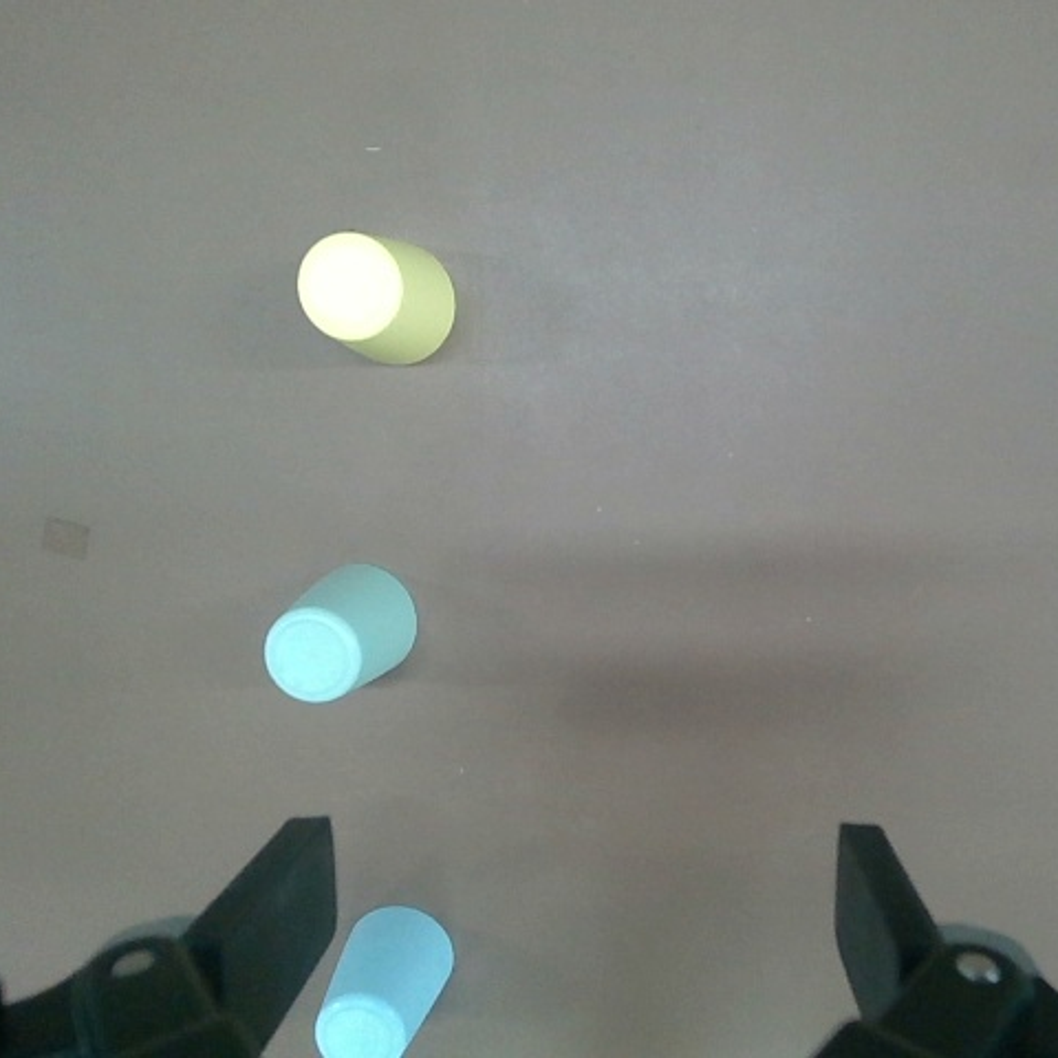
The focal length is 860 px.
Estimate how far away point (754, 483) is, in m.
0.549
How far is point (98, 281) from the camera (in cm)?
53.5
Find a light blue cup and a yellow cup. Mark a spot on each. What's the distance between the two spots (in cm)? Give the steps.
Light blue cup: pixel (349, 629), depth ≈ 48.2 cm
Yellow cup: pixel (373, 292), depth ≈ 45.2 cm
Offset in the image plane ≈ 18.4 cm
Depth offset = 48.2 − 45.2 = 3.0 cm
Distance = √(offset in the image plane² + depth offset²) = √(18.4² + 3.0²) = 18.6 cm
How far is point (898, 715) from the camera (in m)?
0.570
